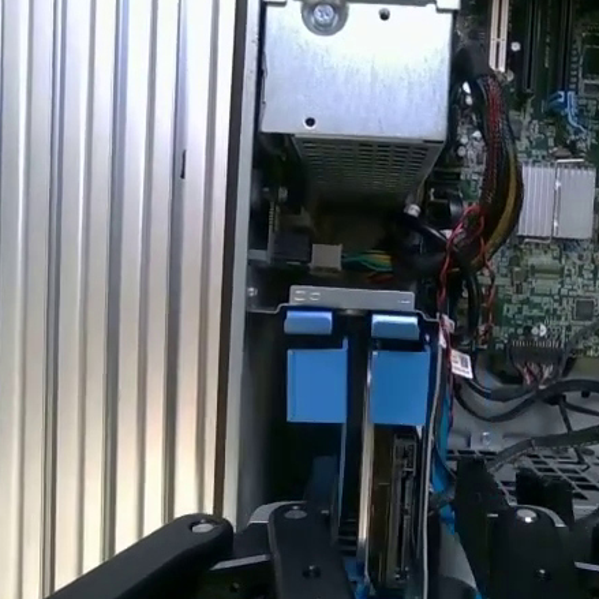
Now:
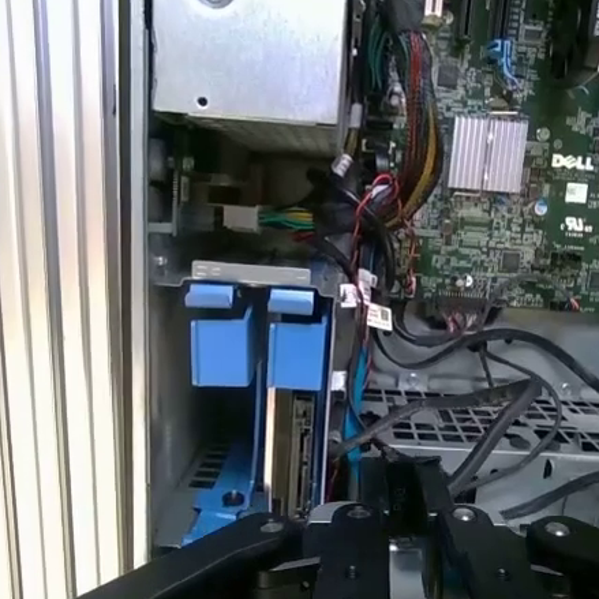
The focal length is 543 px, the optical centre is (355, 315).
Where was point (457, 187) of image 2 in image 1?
[527, 235]
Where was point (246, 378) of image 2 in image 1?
[344, 413]
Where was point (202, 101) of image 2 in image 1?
[310, 122]
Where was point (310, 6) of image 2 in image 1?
[417, 30]
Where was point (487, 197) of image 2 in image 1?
[557, 244]
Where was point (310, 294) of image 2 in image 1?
[414, 319]
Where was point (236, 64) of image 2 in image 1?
[344, 86]
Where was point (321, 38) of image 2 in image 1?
[428, 60]
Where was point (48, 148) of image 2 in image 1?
[117, 208]
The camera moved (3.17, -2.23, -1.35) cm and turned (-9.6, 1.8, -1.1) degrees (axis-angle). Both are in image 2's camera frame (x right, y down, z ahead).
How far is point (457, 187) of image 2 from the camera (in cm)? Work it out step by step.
Same point in image 1: (527, 235)
Lens distortion: small
Without the rotation = (527, 235) rotated by (9.6, -1.8, 1.1) degrees = (517, 143)
Disparity in x = 517 − 457 = 60 px
Pixels from centre = 517 − 355 = 162 px
Depth = (focal length × move right − pixels from centre × move ahead) / disparity = (543 × 3.17 − 162 × (-1.35)) / 60 = (1721.31 − (-218.7)) / 60 = 1940.01 / 60 = 32.3 cm
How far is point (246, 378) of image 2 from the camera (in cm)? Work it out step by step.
Same point in image 1: (344, 413)
Lens distortion: small
Without the rotation = (344, 413) rotated by (9.6, -1.8, 1.1) degrees = (326, 321)
Disparity in x = 326 − 246 = 80 px
Pixels from centre = 326 − 355 = -29 px
Depth = (focal length × move right − pixels from centre × move ahead) / disparity = (543 × 3.17 − (-29) × (-1.35)) / 80 = (1721.31 − 39.15) / 80 = 1682.16 / 80 = 21.0 cm
